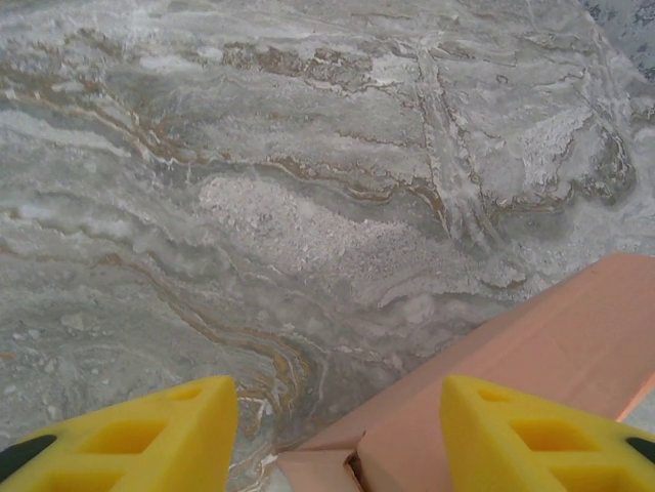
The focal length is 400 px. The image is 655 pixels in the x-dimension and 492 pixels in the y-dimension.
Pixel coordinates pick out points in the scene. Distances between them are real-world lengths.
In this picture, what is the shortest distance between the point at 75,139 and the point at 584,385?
10.49 inches

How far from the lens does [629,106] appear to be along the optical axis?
43.7cm

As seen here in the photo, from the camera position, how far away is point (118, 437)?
2.79 inches

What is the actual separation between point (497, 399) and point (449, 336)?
176mm

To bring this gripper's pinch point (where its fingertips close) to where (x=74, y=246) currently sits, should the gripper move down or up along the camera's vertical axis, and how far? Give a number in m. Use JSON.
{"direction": "up", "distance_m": 0.035}

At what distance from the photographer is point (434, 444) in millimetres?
108

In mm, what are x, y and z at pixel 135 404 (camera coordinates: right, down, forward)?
(-37, 30, 75)

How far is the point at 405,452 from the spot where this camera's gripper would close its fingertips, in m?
0.030

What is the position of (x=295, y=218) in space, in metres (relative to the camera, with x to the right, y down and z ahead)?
(-0.023, -0.017, 0.248)

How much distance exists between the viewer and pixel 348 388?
0.707 ft

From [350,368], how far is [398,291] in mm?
58

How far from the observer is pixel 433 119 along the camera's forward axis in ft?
1.072

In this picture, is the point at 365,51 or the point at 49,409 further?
the point at 365,51

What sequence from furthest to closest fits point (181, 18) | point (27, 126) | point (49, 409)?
point (181, 18) > point (27, 126) > point (49, 409)

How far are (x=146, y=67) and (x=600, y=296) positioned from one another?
0.930 feet

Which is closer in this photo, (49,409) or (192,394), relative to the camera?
(192,394)

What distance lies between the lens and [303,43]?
0.316 m

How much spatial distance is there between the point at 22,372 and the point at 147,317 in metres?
0.054

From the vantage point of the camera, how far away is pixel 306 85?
0.978 feet

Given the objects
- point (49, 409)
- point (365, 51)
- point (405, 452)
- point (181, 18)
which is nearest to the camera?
point (405, 452)

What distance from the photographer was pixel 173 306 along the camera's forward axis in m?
0.205

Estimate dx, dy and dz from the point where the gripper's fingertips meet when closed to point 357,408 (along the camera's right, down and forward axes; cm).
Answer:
(1.2, 4.8, 11.3)

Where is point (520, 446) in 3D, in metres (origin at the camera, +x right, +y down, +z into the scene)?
(0.029, 0.030, 0.061)

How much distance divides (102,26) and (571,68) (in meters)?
0.448

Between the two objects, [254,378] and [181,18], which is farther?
[181,18]

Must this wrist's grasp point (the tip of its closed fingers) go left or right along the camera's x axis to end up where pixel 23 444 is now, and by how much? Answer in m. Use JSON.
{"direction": "left", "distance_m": 0.050}

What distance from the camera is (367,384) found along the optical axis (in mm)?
220
